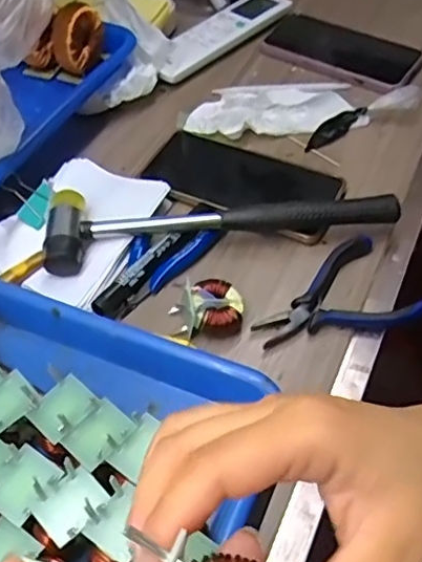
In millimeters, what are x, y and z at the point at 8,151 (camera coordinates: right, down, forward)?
(-152, -97, 444)

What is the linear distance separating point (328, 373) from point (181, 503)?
0.249m

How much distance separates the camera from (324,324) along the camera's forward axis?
413 mm

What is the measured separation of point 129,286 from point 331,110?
0.276 metres

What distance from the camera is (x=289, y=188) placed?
1.716 ft

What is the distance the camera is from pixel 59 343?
0.408 metres

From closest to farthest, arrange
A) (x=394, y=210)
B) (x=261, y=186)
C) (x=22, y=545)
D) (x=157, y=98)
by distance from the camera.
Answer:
(x=22, y=545) → (x=394, y=210) → (x=261, y=186) → (x=157, y=98)

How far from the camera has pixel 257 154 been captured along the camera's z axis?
0.521 meters

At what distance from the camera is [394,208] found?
44.0 cm

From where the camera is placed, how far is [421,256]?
27.06 inches

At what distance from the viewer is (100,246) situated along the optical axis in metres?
0.453

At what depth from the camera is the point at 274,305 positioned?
1.390 feet

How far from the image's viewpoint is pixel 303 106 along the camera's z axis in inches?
22.33

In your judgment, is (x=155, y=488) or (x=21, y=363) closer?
(x=155, y=488)

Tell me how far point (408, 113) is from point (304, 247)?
0.189 metres

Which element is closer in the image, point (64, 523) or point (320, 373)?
point (64, 523)

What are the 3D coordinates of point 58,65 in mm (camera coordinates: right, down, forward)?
(-139, -196, 542)

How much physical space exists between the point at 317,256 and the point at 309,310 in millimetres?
64

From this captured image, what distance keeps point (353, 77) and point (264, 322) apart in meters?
0.307

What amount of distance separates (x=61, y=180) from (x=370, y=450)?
0.394 m

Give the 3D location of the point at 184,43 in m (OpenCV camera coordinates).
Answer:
(-0.028, -0.247, 0.621)

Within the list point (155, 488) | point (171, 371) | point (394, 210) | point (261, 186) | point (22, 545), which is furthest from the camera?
point (261, 186)
